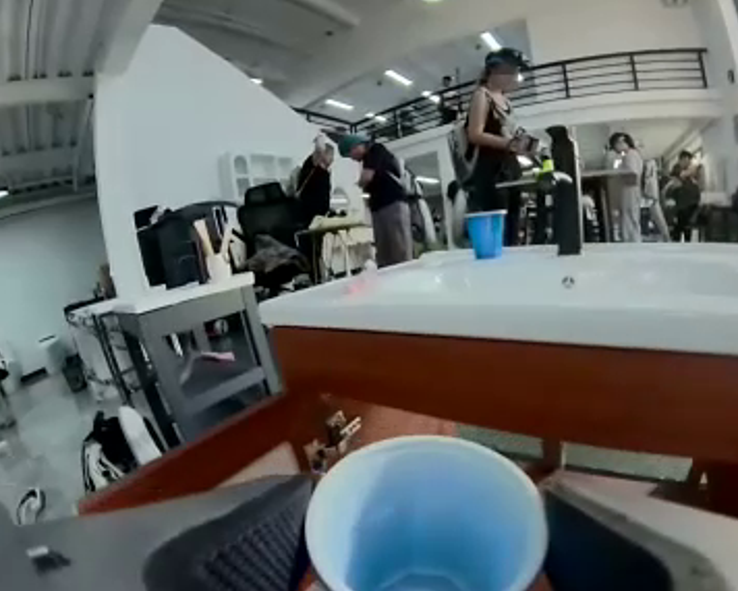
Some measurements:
[request] In this picture, how far from the camera is the point at <428, 59> (centimeters)?
[reply] Around 534.3 centimetres.
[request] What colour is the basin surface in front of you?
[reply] White
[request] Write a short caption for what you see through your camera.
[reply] Gripper by a sink in a busy workspace
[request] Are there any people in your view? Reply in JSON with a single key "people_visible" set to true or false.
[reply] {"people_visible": true}
[request] Find the distance between the sink counter seen at <656, 303> and the camera. I need it in centimeters.
[reply] Around 13.8 centimetres.
